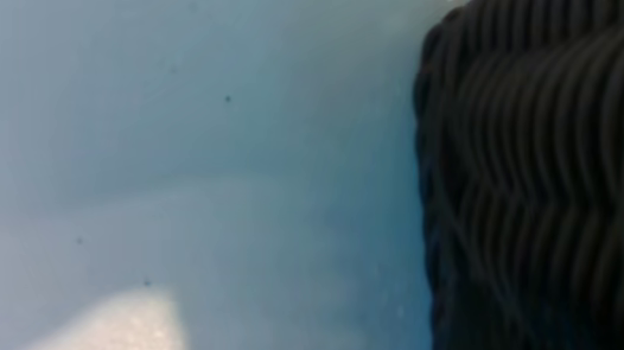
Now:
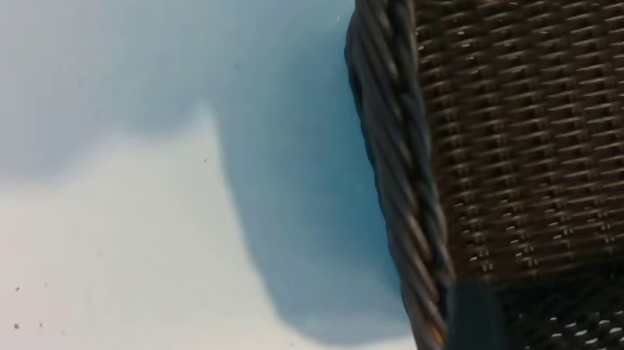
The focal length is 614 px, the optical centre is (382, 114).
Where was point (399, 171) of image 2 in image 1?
moved
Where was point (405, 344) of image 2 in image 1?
out of view
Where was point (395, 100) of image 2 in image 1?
moved
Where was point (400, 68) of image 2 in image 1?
moved
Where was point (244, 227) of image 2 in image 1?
out of view
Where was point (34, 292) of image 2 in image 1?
out of view
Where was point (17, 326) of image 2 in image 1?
out of view
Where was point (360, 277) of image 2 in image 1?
out of view
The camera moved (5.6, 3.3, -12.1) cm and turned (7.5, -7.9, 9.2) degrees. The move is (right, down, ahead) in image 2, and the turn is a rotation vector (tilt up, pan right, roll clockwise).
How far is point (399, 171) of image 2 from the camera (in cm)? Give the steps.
Match in image 1: it moved, so can't triangulate
Estimated depth ≈ 10.5 cm
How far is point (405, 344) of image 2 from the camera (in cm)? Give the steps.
Match in image 1: out of view, so can't triangulate
Estimated depth ≈ 14.5 cm
